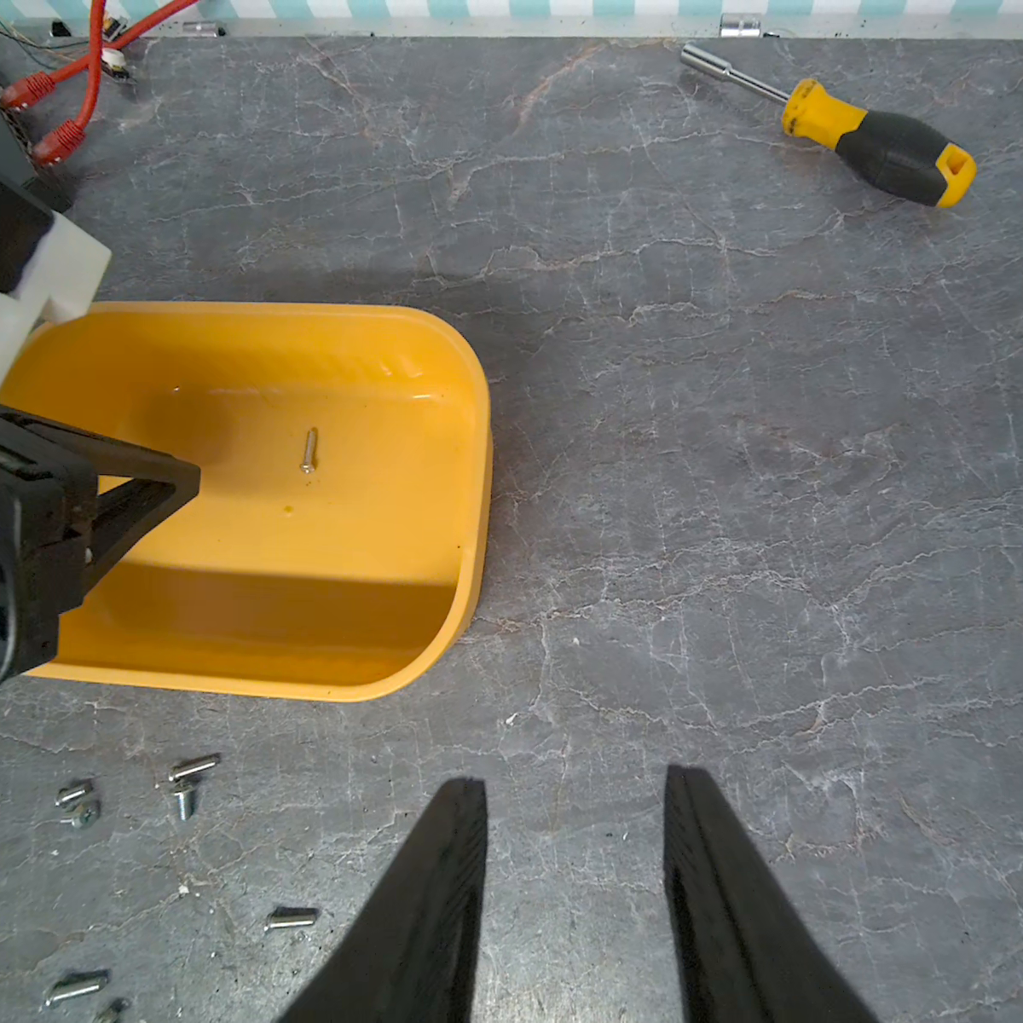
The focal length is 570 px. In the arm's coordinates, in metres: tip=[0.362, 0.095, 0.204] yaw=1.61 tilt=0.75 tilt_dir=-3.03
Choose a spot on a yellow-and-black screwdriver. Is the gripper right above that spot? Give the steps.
Yellow-and-black screwdriver: at (891, 147)
Where the gripper would land: (606, 727)
Error right in the picture ≈ 0.161 m
Error up in the picture ≈ 0.286 m
Picture right, in the arm's axes = (cos(yaw), sin(yaw)) = (cos(1.61), sin(1.61)) = (-0.039, 0.999)
Picture up, in the arm's axes = (-sin(yaw), cos(yaw)) = (-0.999, -0.039)
Move = error right × picture right + error up × picture up = 0.161 × (-0.039, 0.999) + 0.286 × (-0.999, -0.039) = (-0.292, 0.150) m
Goal = tip + move = (0.362, 0.095) + (-0.292, 0.150) = (0.070, 0.245) m
Distance to move = √((-0.292)² + 0.150²) = 0.328 m
Lined up (within 0.02 m)? 0.328 ≥ 0.02, so no
